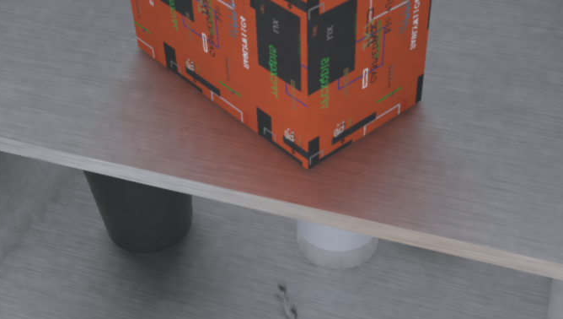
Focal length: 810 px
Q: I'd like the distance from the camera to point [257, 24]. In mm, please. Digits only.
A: 290
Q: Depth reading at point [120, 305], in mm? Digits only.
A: 451
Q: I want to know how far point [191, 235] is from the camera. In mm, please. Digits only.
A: 489
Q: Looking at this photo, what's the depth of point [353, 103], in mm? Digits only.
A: 308
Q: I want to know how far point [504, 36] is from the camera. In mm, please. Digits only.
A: 376
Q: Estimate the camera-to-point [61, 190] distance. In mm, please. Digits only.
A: 523
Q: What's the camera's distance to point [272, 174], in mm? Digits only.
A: 310
